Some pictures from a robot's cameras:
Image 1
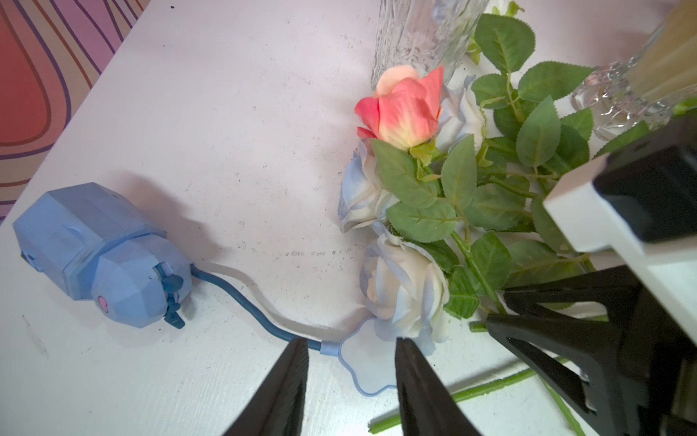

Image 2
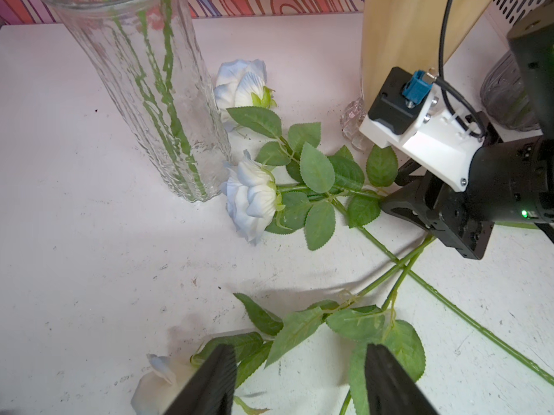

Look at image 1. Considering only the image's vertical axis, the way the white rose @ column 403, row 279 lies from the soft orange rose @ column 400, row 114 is down.
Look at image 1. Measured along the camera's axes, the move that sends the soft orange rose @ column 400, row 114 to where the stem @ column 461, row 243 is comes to 0.049 m right, 0.082 m down and 0.020 m forward.
